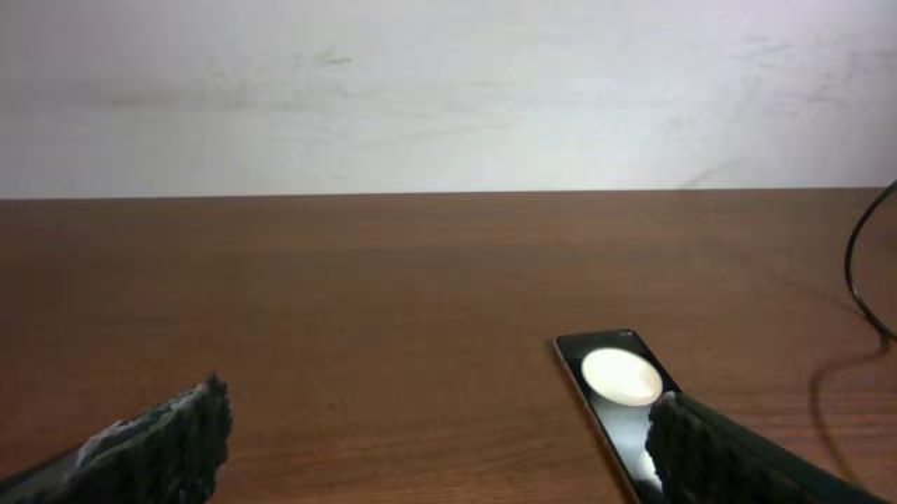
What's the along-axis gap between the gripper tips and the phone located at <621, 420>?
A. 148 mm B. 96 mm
A
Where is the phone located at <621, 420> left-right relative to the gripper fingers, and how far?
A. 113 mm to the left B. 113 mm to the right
B
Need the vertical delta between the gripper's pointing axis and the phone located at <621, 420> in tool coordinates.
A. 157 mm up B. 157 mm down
B
